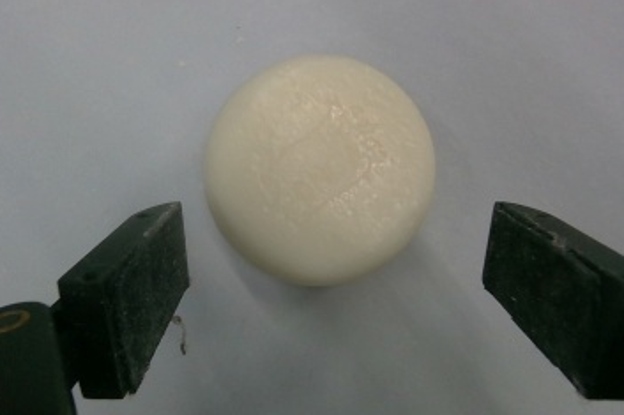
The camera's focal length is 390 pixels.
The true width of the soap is 6 cm.
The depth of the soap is 10 cm.
